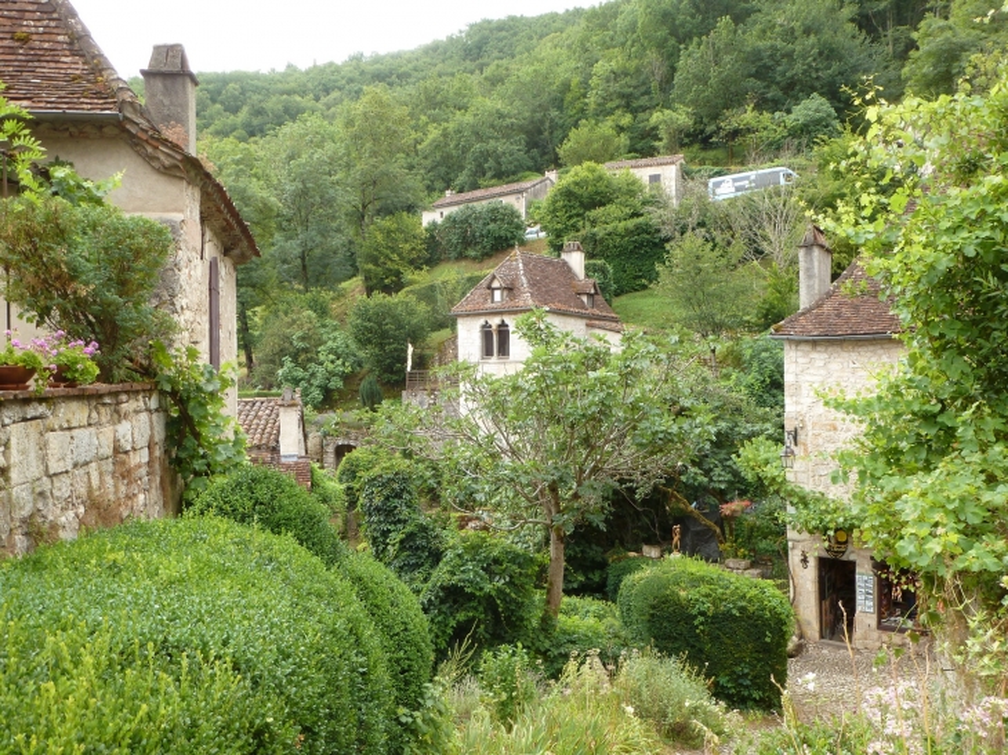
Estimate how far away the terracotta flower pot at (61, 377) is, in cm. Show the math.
Edges: (49, 384), (78, 384)
True size ~ 17.3 cm
Size in the image = 78 - 49 = 29 px
Focal length ~ 810 px
Distance = focal length * true size / size in the image = 810 * 17.3 / 29 = 483.2 cm
